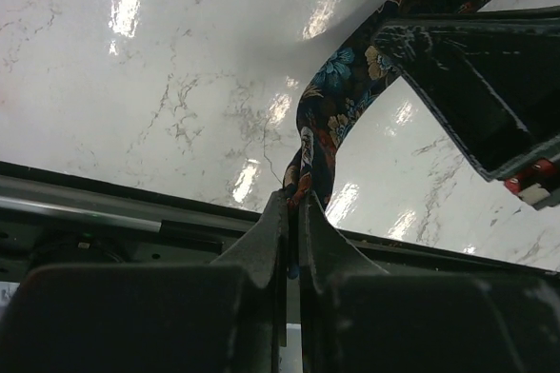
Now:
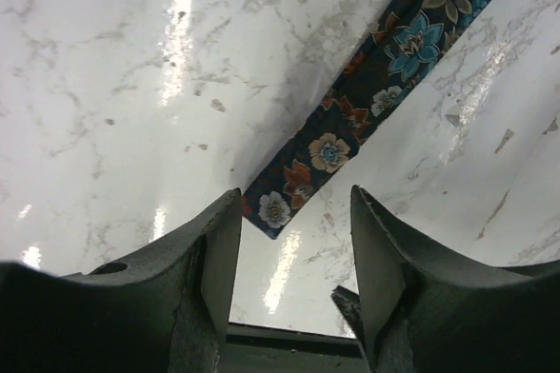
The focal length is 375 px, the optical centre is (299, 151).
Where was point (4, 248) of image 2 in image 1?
[39, 103]
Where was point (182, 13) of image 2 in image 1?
out of view
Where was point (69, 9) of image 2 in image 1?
out of view
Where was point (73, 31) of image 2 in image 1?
out of view
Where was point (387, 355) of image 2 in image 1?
on the gripper
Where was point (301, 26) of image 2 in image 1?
out of view
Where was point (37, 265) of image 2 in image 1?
[83, 132]
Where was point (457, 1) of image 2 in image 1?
out of view
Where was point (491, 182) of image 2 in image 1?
out of view
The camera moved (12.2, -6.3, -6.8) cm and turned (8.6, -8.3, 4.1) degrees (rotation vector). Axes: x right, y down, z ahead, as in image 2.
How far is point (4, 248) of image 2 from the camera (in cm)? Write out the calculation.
In image 1: (39, 103)
Lens distortion: small
Without the rotation = (39, 103) rotated by (-8.6, 8.3, -4.1) degrees = (113, 176)
Disparity in x = 113 - 4 = 109 px
Pixels from centre = 113 - 299 = -186 px
Depth = (focal length * move right - pixels from centre * move ahead) / disparity = (375 * 12.2 - (-186) * (-6.8)) / 109 = (4575 - 1264.8) / 109 = 3310.2 / 109 = 30.4 cm
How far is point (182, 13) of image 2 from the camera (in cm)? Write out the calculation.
In image 1: out of view, so can't triangulate
Estimated depth ≈ 22.2 cm
